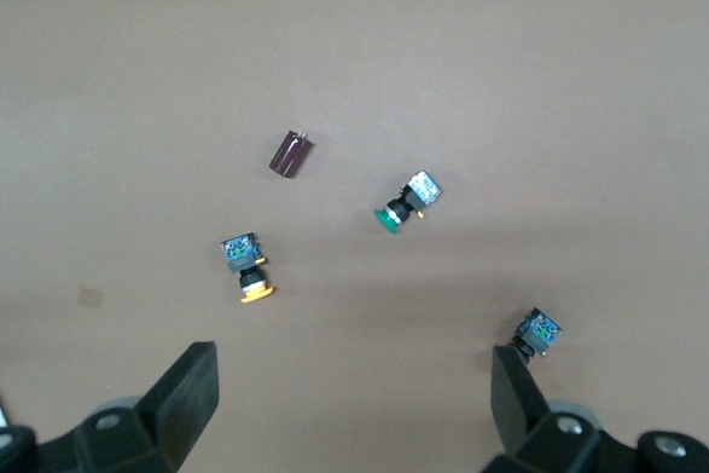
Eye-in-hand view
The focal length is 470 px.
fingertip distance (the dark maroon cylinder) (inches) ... 16.3
